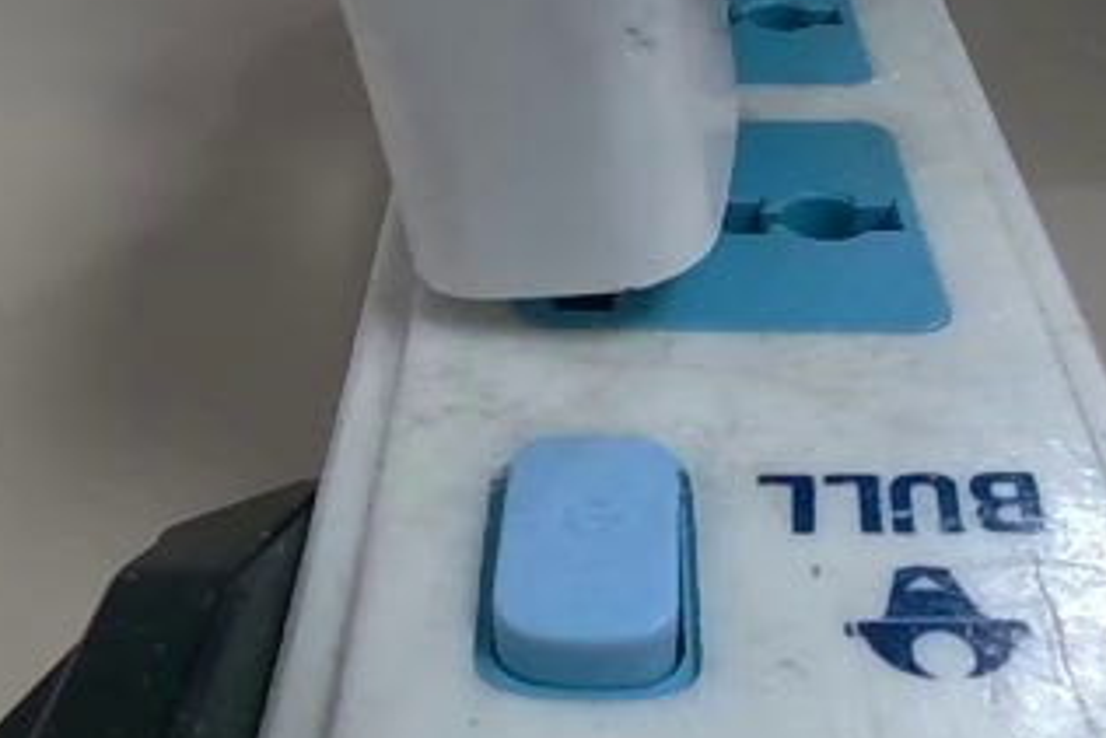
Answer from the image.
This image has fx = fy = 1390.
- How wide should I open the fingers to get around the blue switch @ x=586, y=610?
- Approximately 0.5 inches
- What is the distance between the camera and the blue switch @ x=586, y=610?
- Approximately 3.1 inches
